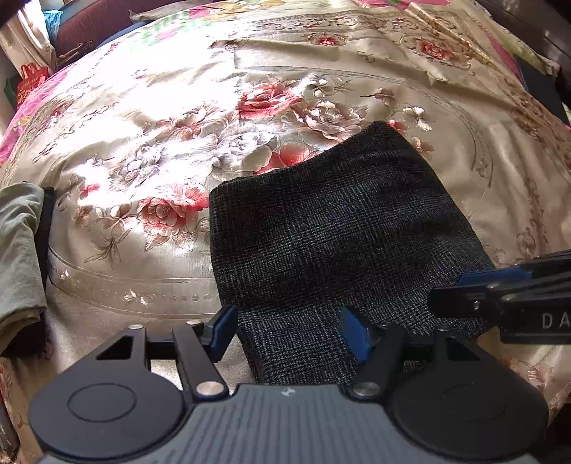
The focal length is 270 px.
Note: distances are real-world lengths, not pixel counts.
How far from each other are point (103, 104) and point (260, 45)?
355mm

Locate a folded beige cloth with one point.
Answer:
[19,253]

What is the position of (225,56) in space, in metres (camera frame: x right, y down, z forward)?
(-0.121, -0.381, 0.430)

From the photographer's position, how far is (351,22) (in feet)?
1.628

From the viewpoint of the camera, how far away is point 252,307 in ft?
0.608

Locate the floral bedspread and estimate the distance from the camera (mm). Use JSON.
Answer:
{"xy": [150, 150], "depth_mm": 319}

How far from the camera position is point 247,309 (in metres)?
0.185

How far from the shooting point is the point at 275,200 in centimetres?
21.7

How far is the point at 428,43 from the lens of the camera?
1.474 ft

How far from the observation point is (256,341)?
0.173 m

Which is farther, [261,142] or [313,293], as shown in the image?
[261,142]

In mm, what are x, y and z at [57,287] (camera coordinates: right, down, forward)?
(-275, 50, 232)

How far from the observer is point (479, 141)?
0.299 metres

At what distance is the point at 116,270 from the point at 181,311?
91mm

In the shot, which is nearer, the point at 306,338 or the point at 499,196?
the point at 306,338

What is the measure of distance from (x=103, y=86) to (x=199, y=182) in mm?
505

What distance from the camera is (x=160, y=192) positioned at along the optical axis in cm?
27.6

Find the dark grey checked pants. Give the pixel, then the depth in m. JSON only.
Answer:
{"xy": [343, 228], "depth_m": 0.206}

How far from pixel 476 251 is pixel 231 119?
0.336 metres

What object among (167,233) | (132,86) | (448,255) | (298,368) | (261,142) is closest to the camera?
(298,368)
